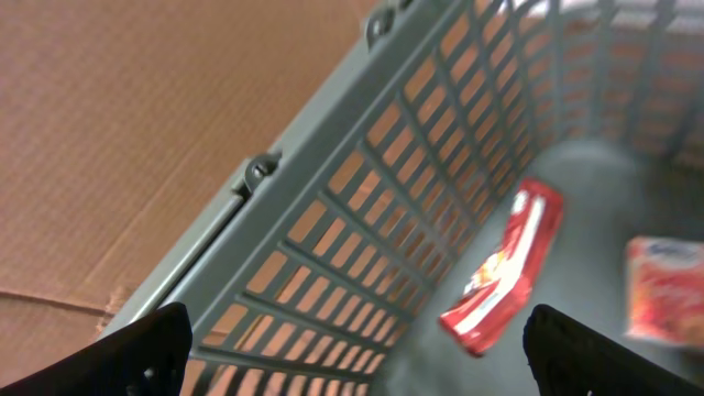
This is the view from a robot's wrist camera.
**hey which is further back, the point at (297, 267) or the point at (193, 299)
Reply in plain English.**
The point at (297, 267) is deeper.

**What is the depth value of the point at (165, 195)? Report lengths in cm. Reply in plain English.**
Somewhere near 33 cm.

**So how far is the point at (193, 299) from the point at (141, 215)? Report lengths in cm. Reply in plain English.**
19 cm

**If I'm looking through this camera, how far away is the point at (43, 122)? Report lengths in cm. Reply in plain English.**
About 25 cm from the camera.

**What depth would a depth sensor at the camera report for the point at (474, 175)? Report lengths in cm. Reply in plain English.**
Depth: 30 cm.

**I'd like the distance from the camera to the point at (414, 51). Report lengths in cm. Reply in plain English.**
Somewhere near 20 cm.

